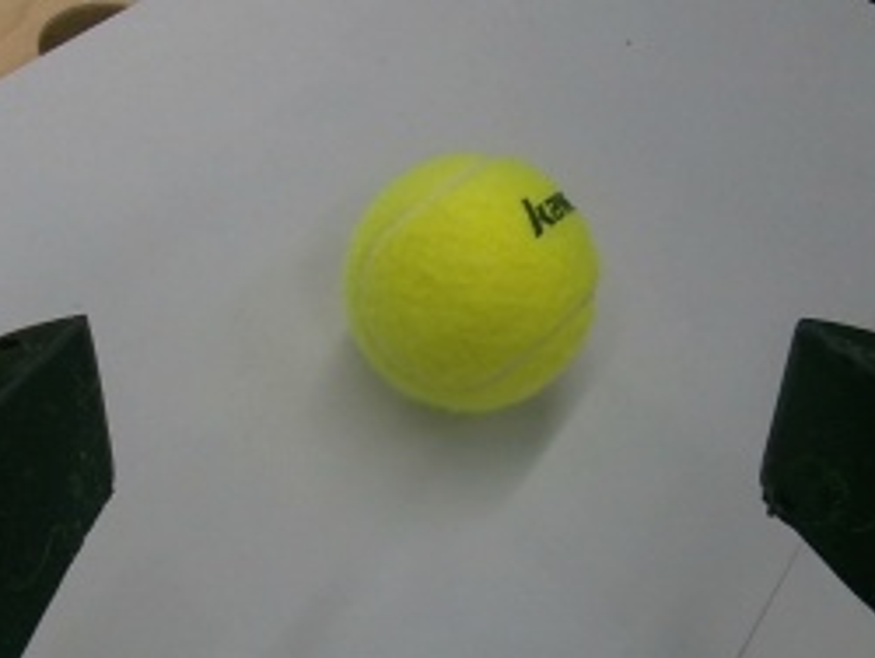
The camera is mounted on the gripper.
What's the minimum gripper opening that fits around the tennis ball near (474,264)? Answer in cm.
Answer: roughly 6.2 cm
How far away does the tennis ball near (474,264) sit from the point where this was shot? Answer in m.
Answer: roughly 0.172 m
